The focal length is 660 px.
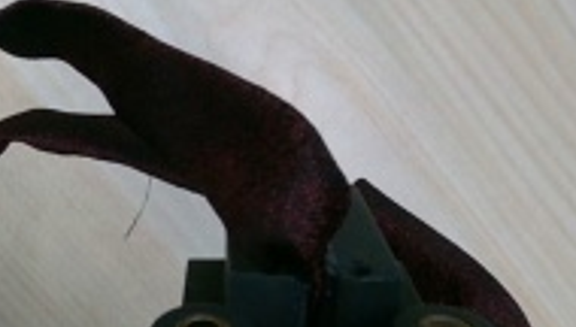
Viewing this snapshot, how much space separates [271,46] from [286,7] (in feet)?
0.048

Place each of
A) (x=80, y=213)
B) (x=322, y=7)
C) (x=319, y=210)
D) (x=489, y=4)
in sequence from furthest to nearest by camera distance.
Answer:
(x=489, y=4)
(x=322, y=7)
(x=80, y=213)
(x=319, y=210)

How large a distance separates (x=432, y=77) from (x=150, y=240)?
0.364 feet

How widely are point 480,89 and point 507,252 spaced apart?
5.7 cm

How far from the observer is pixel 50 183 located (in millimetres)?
172

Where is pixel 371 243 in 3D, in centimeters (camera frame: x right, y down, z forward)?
(1.0, 1.0, 8.5)

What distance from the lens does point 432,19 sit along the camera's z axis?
0.232 meters

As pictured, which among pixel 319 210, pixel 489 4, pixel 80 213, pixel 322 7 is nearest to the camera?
pixel 319 210

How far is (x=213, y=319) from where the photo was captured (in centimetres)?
7.4

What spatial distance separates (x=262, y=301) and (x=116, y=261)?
108 mm

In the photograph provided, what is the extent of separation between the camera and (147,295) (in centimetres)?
17.8

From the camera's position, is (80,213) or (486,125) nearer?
(80,213)

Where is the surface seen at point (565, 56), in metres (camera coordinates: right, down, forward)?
(0.102, -0.040, 0.255)

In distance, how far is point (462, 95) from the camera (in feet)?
0.762

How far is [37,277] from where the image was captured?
0.167 m

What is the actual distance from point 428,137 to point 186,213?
3.43 inches

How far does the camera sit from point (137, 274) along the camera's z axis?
0.583 ft

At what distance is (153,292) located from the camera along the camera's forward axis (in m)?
0.179

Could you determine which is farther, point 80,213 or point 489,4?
point 489,4

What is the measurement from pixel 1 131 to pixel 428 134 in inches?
5.27

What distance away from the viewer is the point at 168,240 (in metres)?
0.183

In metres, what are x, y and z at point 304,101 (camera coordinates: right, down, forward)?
(0.005, -0.019, 0.207)

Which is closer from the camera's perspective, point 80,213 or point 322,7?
point 80,213
